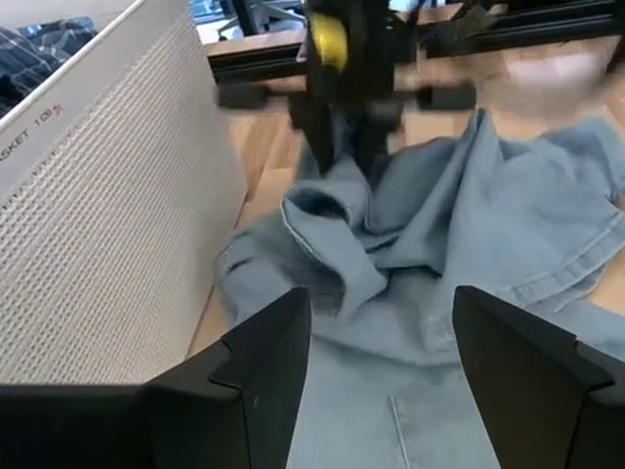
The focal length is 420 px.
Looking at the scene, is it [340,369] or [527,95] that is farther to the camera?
[527,95]

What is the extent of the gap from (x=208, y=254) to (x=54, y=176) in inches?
7.22

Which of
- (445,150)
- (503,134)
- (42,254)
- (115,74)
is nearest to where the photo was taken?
(42,254)

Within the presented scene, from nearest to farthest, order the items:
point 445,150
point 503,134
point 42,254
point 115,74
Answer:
point 42,254 → point 115,74 → point 445,150 → point 503,134

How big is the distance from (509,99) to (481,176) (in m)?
0.260

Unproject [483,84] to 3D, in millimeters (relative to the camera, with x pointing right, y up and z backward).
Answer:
(230, 202, -554)

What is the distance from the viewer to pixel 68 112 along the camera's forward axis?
0.758 feet

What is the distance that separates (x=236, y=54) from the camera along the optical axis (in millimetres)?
746

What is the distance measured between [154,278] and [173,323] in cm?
4.7

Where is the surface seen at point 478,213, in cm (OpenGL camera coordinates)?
(12.6, 1.6, -31.2)

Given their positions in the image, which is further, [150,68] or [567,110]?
[567,110]

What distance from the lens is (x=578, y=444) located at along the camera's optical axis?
0.181ft

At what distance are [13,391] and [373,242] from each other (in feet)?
1.017

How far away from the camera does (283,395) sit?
0.261 feet

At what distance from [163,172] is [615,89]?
1.704 ft

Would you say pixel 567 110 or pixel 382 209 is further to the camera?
pixel 567 110

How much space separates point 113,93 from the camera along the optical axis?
0.877 feet

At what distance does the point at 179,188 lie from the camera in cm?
34.5

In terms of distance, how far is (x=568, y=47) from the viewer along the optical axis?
575 mm

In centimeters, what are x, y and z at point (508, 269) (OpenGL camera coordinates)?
(14.3, -2.5, -29.7)

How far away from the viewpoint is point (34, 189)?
0.696 ft

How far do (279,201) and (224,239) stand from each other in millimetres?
82

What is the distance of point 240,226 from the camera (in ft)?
1.519
